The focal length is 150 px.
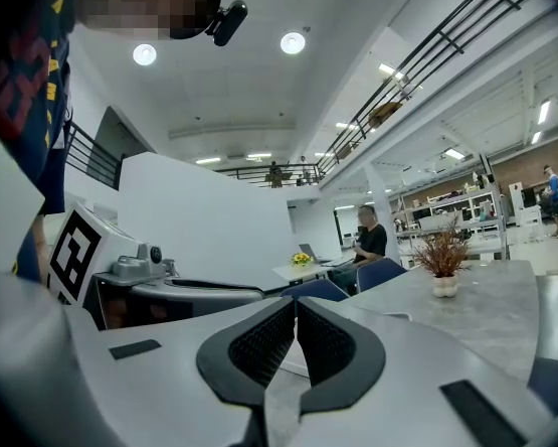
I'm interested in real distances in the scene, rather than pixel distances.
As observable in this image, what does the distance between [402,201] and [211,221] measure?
3.863 m

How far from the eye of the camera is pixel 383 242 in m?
1.474

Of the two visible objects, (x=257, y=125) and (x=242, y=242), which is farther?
(x=257, y=125)

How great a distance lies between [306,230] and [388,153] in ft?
11.791

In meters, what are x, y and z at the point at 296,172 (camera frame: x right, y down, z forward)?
(0.594, -1.827, 5.265)

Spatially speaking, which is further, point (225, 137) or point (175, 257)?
point (225, 137)

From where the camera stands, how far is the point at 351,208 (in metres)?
6.239

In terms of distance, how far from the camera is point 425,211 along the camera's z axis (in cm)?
390.8

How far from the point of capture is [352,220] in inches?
243.06

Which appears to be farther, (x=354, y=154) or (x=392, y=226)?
(x=354, y=154)

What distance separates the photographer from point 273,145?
20.923 feet

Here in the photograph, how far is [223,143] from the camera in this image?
591.9cm

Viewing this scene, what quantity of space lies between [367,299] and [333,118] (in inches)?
217.26

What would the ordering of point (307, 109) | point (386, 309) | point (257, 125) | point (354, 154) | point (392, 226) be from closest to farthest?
1. point (386, 309)
2. point (392, 226)
3. point (354, 154)
4. point (307, 109)
5. point (257, 125)

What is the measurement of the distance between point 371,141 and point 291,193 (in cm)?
278.7

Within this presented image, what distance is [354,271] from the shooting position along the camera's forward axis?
155.8cm

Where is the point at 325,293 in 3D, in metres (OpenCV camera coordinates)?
(0.235, 0.366, 0.724)

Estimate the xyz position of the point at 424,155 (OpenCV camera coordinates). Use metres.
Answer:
(3.834, -1.853, 2.790)

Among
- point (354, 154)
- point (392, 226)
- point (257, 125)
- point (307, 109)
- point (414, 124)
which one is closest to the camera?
point (414, 124)

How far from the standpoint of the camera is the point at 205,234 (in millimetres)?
2788

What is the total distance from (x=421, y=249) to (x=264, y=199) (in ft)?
9.959

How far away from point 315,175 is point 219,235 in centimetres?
391.6

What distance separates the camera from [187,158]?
6.329 m
